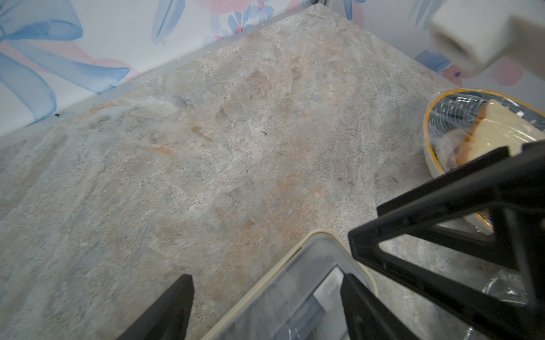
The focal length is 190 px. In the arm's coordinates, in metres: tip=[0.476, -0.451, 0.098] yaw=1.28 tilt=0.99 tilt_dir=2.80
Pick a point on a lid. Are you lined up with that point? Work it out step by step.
Lid: pixel (298, 282)
Where the gripper would land if it went straight down: (262, 284)
Error right in the picture ≈ 0.019 m
Error up in the picture ≈ -0.001 m
Picture right, in the arm's axes = (cos(yaw), sin(yaw)) = (cos(1.28), sin(1.28)) = (0.287, 0.958)
Picture up, in the arm's axes = (-sin(yaw), cos(yaw)) = (-0.958, 0.287)
Move = error right × picture right + error up × picture up = 0.019 × (0.287, 0.958) + (-0.001) × (-0.958, 0.287) = (0.006, 0.018) m
New position = tip + move = (0.476, -0.451) + (0.006, 0.018) = (0.482, -0.433) m
Length of the move = √(0.006² + 0.018²) = 0.019 m
Lined up (within 0.02 m)? 0.019 < 0.02, so yes
